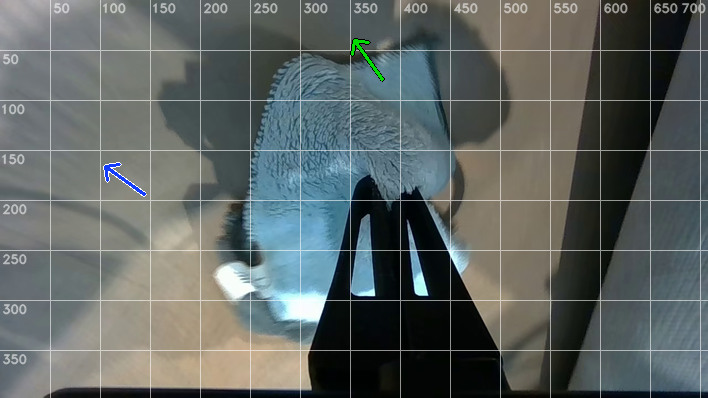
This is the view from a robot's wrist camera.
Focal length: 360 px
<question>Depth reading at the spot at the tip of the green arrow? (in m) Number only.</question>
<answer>0.173</answer>
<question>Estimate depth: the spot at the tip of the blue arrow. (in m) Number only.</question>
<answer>0.183</answer>
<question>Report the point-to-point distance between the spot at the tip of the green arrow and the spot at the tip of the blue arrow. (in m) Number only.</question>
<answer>0.141</answer>
